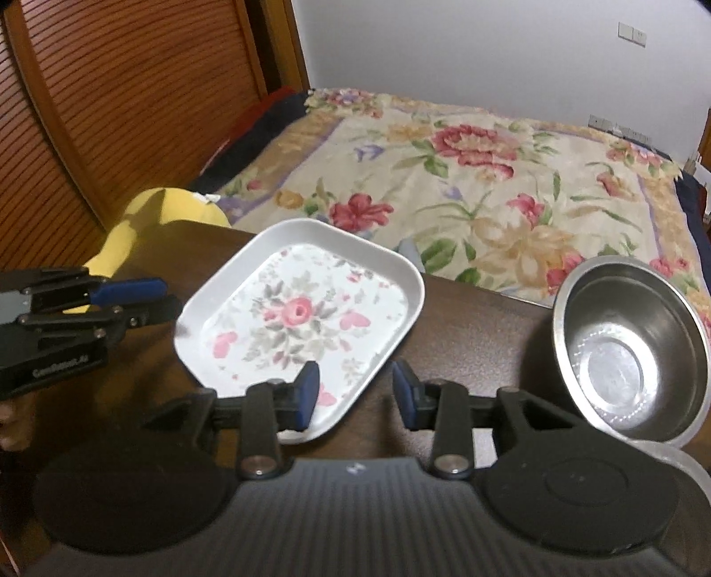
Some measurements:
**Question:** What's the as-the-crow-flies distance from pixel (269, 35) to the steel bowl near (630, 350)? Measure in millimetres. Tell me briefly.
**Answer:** 1221 mm

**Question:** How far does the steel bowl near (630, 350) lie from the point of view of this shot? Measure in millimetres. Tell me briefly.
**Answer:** The depth is 168 mm.

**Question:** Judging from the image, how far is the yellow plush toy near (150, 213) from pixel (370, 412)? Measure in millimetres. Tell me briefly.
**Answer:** Estimated: 468 mm.

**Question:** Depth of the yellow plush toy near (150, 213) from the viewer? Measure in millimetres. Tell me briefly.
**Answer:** Somewhere near 439 mm.

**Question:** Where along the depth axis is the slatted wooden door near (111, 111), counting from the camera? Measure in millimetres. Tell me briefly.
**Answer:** The slatted wooden door near (111, 111) sits about 517 mm away.

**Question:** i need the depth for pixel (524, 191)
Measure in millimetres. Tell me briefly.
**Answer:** The depth is 682 mm.

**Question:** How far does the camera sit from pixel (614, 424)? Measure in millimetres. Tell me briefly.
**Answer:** The depth is 144 mm.

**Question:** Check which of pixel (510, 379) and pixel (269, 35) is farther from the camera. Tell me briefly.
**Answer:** Pixel (269, 35).

